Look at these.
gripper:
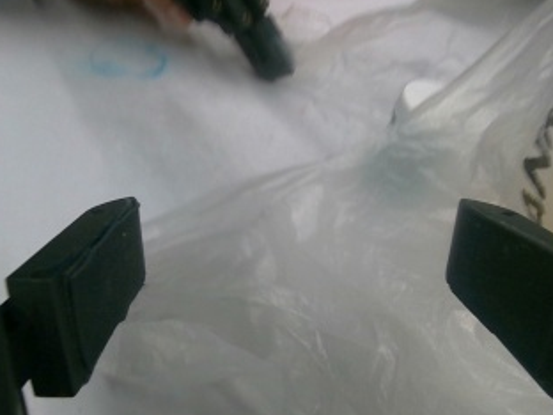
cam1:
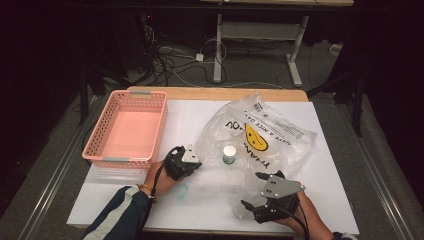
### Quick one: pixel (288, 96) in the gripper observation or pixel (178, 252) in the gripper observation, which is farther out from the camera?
pixel (288, 96) in the gripper observation

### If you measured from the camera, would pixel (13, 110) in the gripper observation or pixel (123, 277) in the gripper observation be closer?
pixel (123, 277) in the gripper observation

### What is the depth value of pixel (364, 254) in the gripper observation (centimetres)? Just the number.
19.8

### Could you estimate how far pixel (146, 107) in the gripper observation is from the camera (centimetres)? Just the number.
22.4

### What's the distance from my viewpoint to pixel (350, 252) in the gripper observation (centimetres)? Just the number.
19.7

